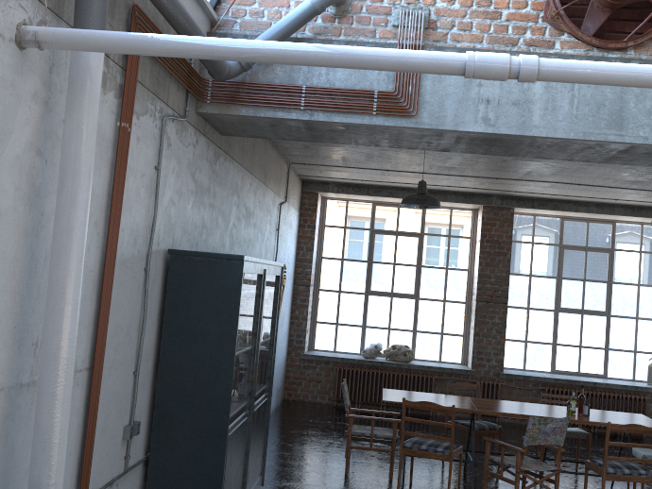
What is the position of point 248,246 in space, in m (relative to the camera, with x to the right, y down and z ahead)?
(-0.91, 0.03, 9.79)

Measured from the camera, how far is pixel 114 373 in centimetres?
527

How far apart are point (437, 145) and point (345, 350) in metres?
8.77

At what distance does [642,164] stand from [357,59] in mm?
4817

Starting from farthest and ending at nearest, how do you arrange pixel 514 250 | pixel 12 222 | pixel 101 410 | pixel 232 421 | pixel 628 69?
pixel 514 250 → pixel 232 421 → pixel 101 410 → pixel 12 222 → pixel 628 69

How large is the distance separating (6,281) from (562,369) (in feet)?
43.2

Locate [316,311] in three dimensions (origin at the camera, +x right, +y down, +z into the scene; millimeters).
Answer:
(-186, 1250, 15629)

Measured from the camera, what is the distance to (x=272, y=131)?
7336 mm

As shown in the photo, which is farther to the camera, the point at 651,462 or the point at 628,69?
the point at 651,462

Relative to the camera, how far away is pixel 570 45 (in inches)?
260

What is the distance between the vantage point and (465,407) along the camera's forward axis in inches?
371

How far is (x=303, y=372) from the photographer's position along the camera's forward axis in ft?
48.8

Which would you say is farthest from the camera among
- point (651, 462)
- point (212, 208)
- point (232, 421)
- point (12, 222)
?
point (651, 462)

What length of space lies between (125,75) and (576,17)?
4104 mm

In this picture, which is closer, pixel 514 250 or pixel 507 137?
pixel 507 137

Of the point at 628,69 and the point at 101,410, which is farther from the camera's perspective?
the point at 101,410

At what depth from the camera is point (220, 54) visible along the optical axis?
345 centimetres

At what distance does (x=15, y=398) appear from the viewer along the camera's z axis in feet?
12.6

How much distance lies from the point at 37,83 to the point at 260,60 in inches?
42.2

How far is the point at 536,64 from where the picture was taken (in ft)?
10.9

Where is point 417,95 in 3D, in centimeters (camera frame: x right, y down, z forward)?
(72, -117, 655)

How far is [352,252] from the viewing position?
15.7 meters

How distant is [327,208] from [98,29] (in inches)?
475
